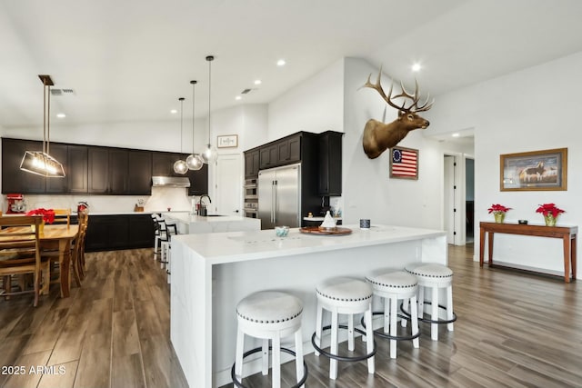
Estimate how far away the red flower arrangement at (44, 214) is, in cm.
409.8
